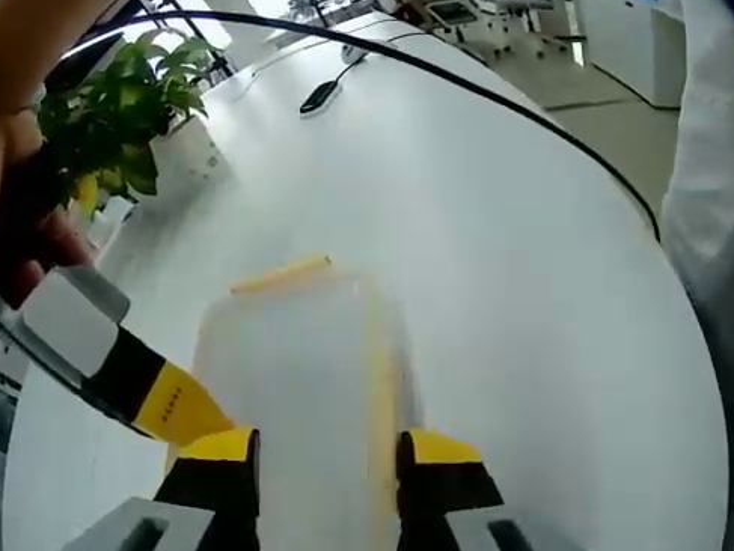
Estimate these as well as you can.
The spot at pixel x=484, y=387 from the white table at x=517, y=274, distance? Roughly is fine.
approx. 81 mm
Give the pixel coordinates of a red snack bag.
not in view
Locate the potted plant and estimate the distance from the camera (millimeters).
x=133, y=109, 313 mm
